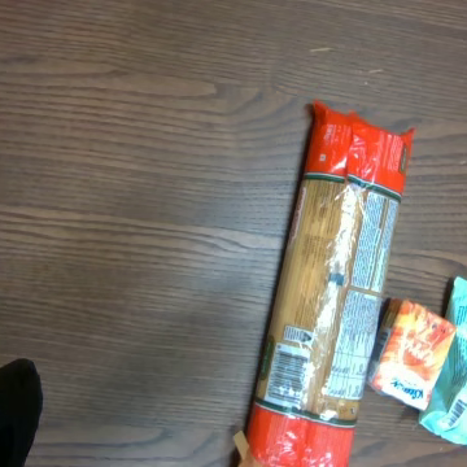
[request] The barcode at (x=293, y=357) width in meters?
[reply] 0.027
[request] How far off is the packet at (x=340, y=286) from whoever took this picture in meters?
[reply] 0.319
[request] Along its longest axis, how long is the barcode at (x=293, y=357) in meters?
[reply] 0.043
